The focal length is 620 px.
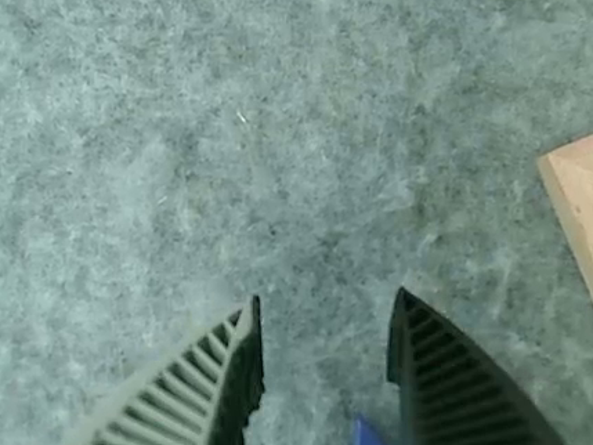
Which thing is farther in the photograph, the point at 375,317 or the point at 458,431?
the point at 375,317

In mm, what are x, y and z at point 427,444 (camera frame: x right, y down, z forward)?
(19, 31, 87)

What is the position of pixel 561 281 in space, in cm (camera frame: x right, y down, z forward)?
(6.7, 1.5, 15.5)

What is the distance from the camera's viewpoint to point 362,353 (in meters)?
0.154

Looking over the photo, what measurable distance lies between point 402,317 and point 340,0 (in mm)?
93

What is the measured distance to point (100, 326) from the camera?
6.28 inches

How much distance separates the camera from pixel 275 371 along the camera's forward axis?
0.155 m

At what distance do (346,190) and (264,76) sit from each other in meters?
0.038

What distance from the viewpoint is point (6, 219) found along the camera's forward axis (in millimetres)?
166

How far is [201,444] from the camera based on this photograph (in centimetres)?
8.8

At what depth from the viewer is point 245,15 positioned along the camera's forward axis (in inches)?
6.75

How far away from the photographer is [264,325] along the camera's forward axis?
157mm

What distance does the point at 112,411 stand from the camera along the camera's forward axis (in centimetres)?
9.4

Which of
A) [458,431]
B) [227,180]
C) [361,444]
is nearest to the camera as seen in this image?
[458,431]

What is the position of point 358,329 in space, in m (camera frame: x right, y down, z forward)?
(0.016, 0.027, 0.155)

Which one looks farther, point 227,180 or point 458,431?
point 227,180

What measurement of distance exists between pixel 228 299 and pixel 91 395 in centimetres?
4.1

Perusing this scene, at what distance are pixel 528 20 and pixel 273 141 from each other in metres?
0.076

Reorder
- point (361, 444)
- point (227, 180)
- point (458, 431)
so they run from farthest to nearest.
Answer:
point (227, 180) > point (361, 444) > point (458, 431)

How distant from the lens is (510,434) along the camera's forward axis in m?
0.088

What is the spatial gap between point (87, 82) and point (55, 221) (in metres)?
0.038

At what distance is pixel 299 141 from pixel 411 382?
81 millimetres

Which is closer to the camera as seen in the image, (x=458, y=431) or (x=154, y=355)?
(x=458, y=431)
